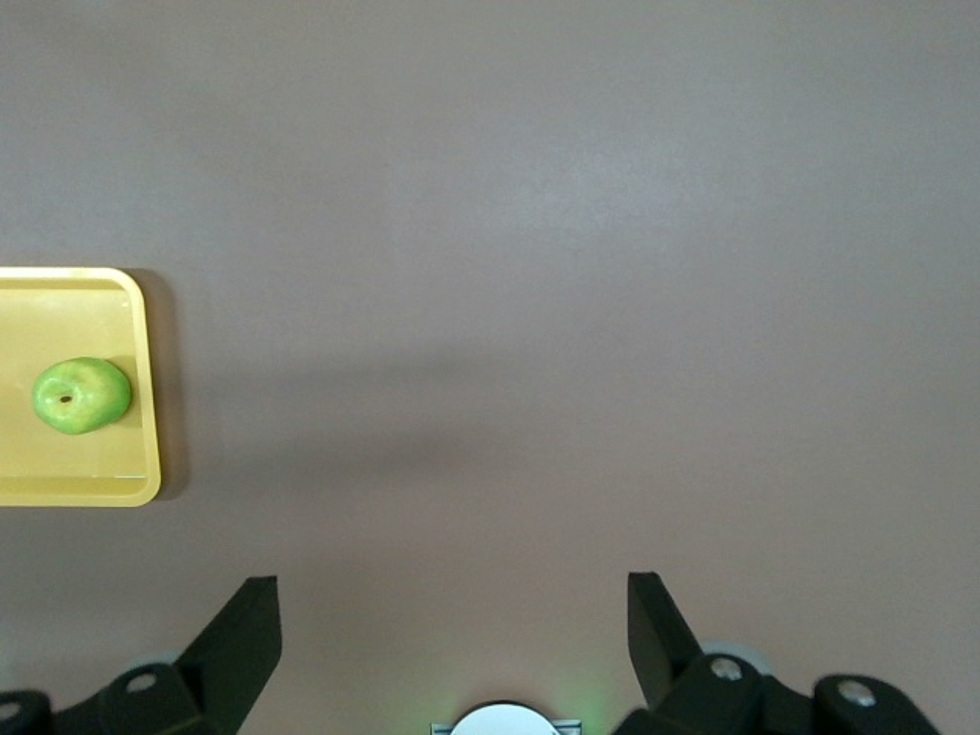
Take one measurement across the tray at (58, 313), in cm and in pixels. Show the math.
Actual size ~ 26.0 cm
Edge pixels: (80, 268), (80, 504)
Apparent size = 504 - 268 = 236 px
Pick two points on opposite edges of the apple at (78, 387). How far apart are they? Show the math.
Actual size ~ 7.3 cm
Edge pixels: (71, 360), (91, 429)
Apparent size = sqrt((91 - 71)**2 + (429 - 360)**2) = 72 px
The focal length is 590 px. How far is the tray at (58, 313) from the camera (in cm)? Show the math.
Depth = focal length * actual size / apparent size = 590 * 26.0 / 236 = 65.0 cm
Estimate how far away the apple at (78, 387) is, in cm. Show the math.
Depth = focal length * actual size / apparent size = 590 * 7.3 / 72 = 59.8 cm
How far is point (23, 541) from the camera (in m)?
0.695
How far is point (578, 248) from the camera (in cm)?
62.5
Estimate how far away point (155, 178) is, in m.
0.617
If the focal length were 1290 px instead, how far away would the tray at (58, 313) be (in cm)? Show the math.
Depth = focal length * actual size / apparent size = 1290 * 26.0 / 236 = 142.1 cm
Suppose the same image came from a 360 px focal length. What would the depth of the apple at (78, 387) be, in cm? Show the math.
Depth = focal length * actual size / apparent size = 360 * 7.3 / 72 = 36.5 cm
